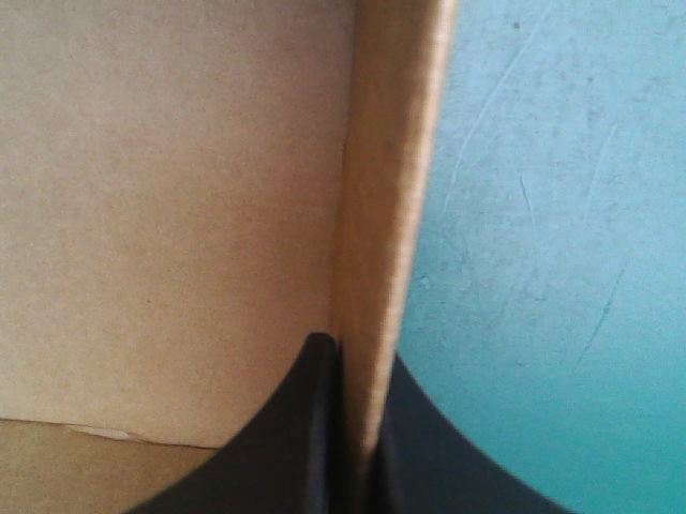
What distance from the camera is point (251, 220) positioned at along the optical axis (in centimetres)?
18.1

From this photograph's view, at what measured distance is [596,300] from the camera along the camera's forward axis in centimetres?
19.5

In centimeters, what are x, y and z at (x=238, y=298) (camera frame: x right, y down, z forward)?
(-3.6, 2.3, 18.6)

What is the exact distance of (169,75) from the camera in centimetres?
17.1

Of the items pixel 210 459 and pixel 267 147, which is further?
pixel 267 147

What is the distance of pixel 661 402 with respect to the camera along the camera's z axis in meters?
0.203

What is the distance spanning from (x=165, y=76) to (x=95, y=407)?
0.120 metres

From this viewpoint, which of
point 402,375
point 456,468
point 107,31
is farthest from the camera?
point 107,31

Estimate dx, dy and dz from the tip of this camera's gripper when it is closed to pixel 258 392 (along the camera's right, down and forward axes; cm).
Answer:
(-3.1, 2.6, 7.1)

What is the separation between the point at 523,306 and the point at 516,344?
0.015 metres

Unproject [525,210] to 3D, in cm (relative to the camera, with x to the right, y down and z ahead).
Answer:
(6.5, -0.8, 18.8)

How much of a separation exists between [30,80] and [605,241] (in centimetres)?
20.2

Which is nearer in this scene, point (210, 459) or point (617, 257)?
point (210, 459)

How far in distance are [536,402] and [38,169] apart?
19.6 centimetres

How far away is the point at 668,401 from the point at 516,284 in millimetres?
76

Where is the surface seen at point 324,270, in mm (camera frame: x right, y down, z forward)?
(-6, 13, 185)

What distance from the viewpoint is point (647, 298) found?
19.5cm

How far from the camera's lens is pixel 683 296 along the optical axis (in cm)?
19.5

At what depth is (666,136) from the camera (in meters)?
0.184

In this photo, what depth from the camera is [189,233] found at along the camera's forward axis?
18.1cm

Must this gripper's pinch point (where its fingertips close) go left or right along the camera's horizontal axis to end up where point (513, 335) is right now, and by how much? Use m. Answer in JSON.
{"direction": "right", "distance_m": 0.063}

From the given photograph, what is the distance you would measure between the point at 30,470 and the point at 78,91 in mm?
128

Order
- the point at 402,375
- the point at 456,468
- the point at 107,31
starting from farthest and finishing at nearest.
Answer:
1. the point at 107,31
2. the point at 402,375
3. the point at 456,468

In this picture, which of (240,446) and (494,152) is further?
(494,152)

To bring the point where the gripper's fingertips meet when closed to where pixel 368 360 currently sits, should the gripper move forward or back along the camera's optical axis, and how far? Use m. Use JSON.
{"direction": "back", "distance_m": 0.033}

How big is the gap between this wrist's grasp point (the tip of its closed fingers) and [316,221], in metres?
0.069

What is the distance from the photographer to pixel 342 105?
0.570 feet
